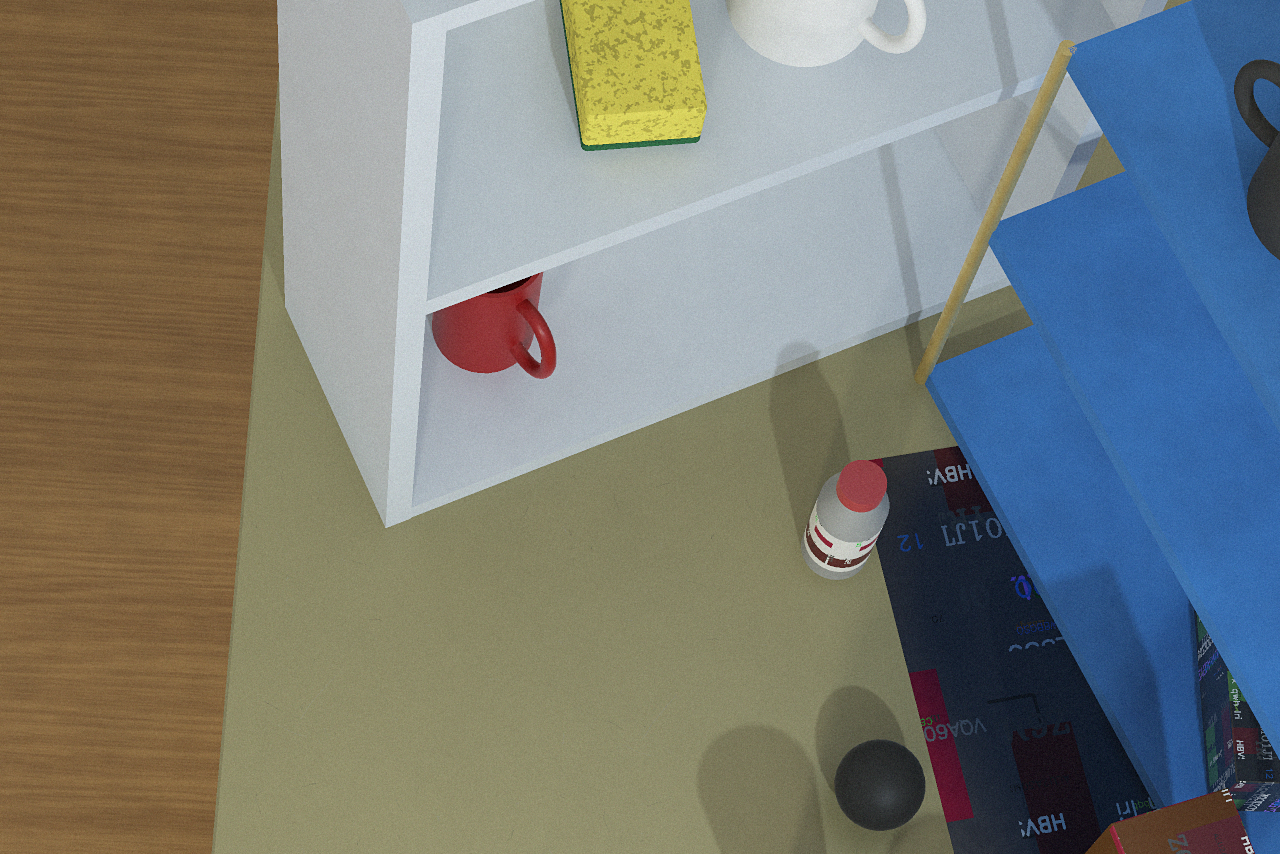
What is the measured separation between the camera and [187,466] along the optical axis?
2.96 m

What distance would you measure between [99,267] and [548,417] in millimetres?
1181

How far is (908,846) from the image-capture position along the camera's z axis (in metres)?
1.90

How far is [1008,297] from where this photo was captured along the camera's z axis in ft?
6.75

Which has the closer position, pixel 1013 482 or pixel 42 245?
pixel 1013 482

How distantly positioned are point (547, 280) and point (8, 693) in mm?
1059

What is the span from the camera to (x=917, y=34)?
168.3 centimetres

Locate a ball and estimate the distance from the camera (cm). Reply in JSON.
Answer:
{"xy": [879, 785], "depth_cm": 185.5}

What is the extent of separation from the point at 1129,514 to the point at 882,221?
26.0 cm

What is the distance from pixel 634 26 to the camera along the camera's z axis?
169.5 cm

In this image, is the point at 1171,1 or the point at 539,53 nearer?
the point at 539,53

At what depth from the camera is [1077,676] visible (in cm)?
195.5

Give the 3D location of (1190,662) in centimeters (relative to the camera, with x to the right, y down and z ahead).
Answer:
(35.5, 15.2, 195.0)

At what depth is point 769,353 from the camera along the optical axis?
2.01 meters

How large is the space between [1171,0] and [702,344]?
0.45 m

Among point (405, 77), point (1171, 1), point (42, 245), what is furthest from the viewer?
point (42, 245)

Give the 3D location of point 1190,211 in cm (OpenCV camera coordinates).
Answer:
(29.0, -11.4, 159.7)

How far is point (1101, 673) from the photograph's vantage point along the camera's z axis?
1.94 metres
